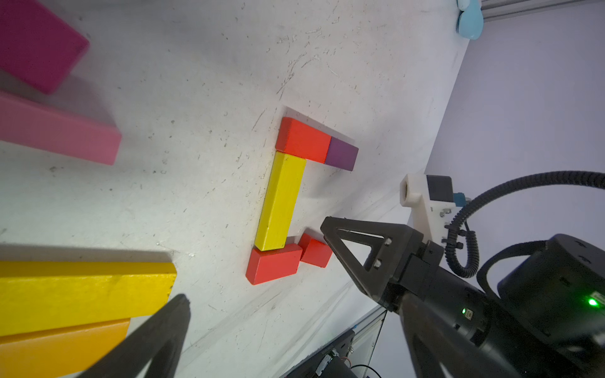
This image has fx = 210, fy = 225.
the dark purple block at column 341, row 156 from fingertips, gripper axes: 5.1 centimeters to the right / 0.5 centimeters up / 17.4 centimeters forward
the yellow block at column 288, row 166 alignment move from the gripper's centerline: 0.8 centimeters to the left / 1.5 centimeters up
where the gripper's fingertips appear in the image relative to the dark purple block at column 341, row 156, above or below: below
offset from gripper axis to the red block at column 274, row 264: 2.4 centimeters to the left / 7.7 centimeters down
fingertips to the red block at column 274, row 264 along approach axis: 9.9 centimeters
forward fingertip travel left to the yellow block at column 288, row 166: 12.0 centimeters
